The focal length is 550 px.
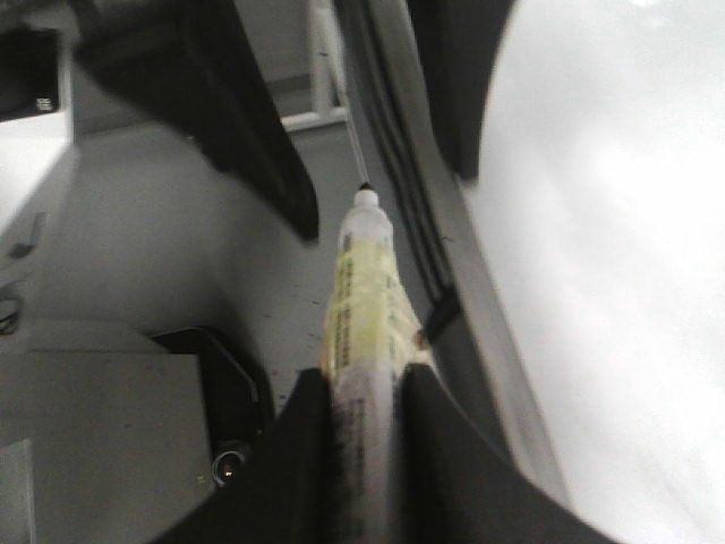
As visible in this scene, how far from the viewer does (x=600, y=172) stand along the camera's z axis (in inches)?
9.52

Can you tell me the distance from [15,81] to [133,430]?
16.42 inches

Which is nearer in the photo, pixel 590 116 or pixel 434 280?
pixel 590 116

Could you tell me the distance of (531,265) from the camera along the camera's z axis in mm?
264

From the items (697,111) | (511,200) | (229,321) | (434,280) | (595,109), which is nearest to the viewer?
(697,111)

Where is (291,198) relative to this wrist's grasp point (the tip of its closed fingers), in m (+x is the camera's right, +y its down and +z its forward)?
(-0.019, -0.046, 0.014)

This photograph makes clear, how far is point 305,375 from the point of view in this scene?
0.358ft

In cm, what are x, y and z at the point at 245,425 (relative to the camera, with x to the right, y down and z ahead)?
(-20.3, 27.5, 92.5)

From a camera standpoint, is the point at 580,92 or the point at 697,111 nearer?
the point at 697,111

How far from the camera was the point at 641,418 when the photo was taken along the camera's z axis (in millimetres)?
226

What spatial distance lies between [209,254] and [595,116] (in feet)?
3.41

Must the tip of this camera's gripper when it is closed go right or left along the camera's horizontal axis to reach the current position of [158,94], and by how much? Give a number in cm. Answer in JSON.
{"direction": "left", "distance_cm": 4.0}

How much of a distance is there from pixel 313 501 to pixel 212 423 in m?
0.87

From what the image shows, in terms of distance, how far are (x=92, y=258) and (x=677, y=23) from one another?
1190mm

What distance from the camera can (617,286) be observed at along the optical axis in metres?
0.23

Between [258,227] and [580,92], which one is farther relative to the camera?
[258,227]

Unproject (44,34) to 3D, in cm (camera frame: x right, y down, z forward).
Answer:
(-24.0, -16.8, 41.6)

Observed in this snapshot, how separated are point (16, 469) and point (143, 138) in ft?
3.06

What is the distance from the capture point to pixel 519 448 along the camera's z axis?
0.26 m

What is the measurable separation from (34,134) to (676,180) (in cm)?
42.7

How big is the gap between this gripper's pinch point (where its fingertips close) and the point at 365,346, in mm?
16

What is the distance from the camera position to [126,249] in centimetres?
118.6

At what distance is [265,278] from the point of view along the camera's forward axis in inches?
46.04

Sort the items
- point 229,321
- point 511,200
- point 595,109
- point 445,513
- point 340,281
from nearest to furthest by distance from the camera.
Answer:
point 445,513 → point 340,281 → point 595,109 → point 511,200 → point 229,321

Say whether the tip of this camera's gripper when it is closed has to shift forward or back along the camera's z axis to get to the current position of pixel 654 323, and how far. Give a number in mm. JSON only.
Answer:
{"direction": "forward", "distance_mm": 107}

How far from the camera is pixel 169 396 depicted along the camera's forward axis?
773mm

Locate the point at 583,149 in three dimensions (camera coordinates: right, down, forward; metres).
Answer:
(0.096, -0.049, 0.248)
